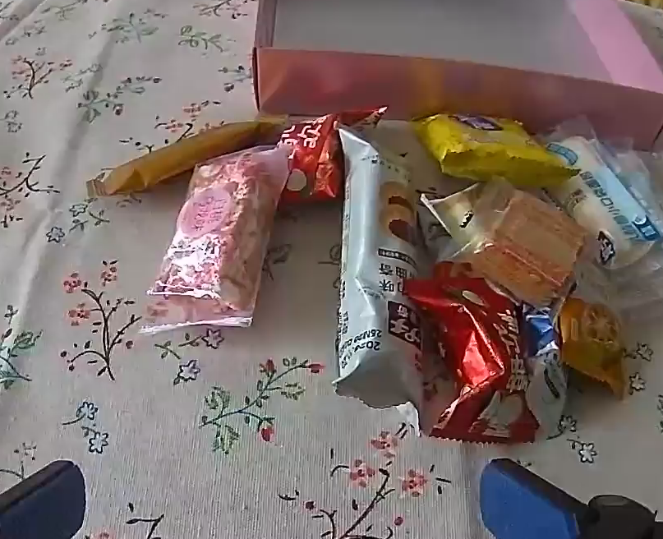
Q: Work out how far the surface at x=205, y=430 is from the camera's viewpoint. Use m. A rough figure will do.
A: 0.23
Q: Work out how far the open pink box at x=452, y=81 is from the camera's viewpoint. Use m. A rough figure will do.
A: 0.32
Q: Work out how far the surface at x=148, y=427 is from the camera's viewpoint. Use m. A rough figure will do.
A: 0.23
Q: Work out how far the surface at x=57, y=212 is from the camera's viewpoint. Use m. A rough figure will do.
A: 0.29
